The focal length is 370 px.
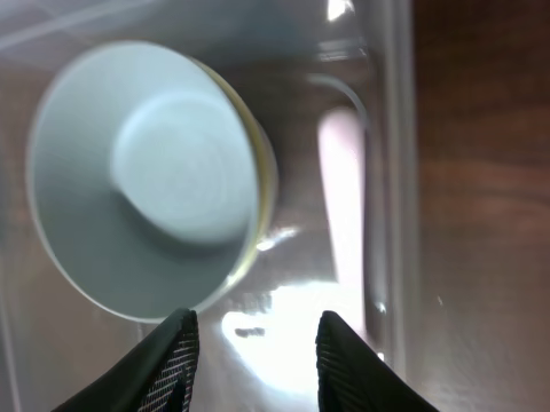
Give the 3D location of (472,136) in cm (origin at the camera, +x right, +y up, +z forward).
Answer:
(8.7, 3.1, 16.9)

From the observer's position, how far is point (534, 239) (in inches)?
6.58

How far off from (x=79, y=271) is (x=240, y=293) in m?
0.088

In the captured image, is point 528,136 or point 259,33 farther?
point 259,33

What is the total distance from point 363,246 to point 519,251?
6.7 centimetres

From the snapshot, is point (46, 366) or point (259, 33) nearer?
point (259, 33)

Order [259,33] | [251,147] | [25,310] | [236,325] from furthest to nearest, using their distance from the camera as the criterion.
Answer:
[25,310] > [236,325] > [259,33] > [251,147]

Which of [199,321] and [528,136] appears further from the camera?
[199,321]

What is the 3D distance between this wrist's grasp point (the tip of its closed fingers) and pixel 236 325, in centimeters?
13.4

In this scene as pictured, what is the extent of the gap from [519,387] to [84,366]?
0.278m

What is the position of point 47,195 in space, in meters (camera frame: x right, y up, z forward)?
(-0.114, 0.005, 0.178)

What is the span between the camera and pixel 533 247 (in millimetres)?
168

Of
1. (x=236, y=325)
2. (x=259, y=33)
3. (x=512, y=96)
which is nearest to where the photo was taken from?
(x=512, y=96)

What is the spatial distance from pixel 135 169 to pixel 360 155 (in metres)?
0.120

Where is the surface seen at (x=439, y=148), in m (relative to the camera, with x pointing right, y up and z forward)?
(0.075, 0.026, 0.174)

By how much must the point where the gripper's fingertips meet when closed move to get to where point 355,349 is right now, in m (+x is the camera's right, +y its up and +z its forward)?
(0.022, 0.006, -0.020)

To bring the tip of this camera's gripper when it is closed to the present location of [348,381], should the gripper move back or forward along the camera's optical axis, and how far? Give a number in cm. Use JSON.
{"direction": "back", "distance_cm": 2.4}

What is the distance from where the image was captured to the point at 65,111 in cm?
16.9

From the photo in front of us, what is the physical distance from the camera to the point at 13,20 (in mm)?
248

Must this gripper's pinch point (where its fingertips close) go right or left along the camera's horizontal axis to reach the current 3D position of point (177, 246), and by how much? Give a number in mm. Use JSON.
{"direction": "left", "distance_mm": 48}

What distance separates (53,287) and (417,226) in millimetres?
259

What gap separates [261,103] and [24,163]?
0.193 m

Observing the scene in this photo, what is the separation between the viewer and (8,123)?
0.866ft

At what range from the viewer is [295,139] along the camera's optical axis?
0.638ft

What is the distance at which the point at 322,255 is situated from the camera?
0.652ft

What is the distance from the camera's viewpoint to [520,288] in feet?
0.563

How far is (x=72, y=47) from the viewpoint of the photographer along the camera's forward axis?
234mm
